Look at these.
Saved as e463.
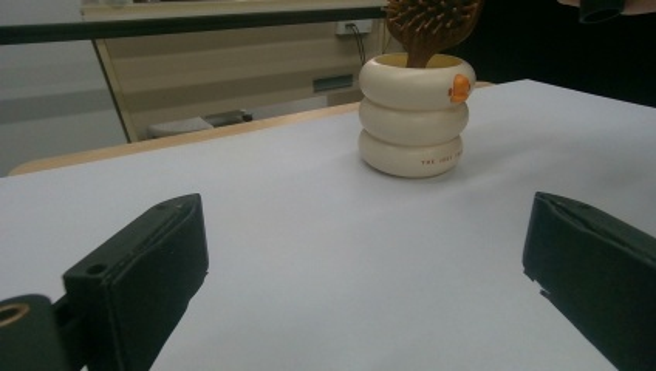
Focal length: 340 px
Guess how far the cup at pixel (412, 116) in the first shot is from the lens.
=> The cup at pixel (412, 116) in the first shot sits about 280 mm away.
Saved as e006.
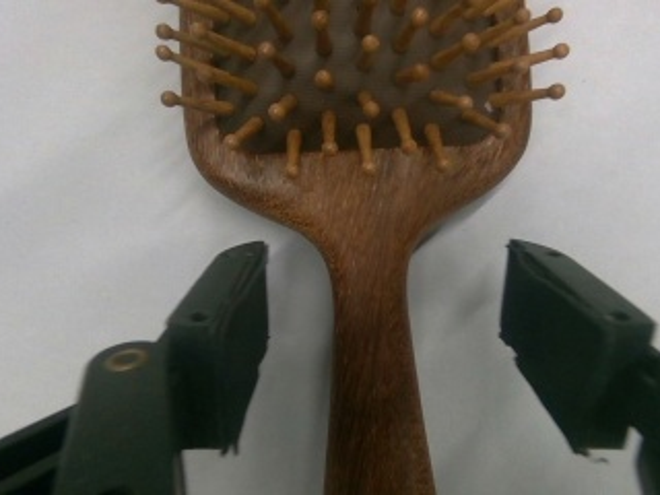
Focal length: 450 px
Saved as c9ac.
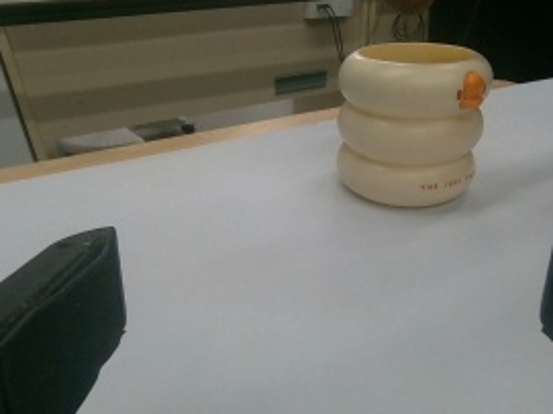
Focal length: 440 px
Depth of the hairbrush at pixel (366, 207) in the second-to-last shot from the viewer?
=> Roughly 90 mm.
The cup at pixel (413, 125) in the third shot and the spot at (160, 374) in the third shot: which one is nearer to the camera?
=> The spot at (160, 374) in the third shot, I think.
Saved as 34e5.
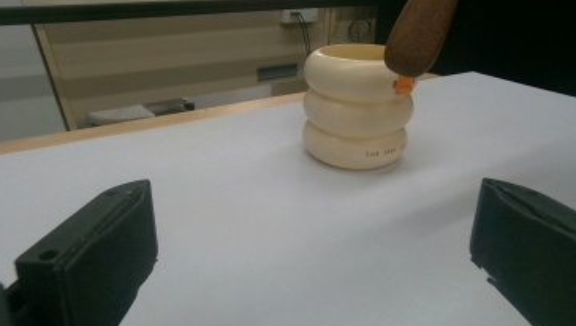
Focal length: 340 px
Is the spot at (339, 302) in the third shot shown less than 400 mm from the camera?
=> yes
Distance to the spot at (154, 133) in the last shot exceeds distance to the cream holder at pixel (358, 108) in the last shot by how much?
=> Around 98 mm, I think.
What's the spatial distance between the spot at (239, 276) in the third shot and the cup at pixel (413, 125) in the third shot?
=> Looks like 144 mm.
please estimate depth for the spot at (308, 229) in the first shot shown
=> I'd estimate 248 mm.
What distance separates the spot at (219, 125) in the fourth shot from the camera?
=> The depth is 410 mm.
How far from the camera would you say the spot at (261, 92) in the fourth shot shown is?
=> It's about 1600 mm away.
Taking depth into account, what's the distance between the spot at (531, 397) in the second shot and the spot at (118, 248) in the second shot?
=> Somewhere around 112 mm.
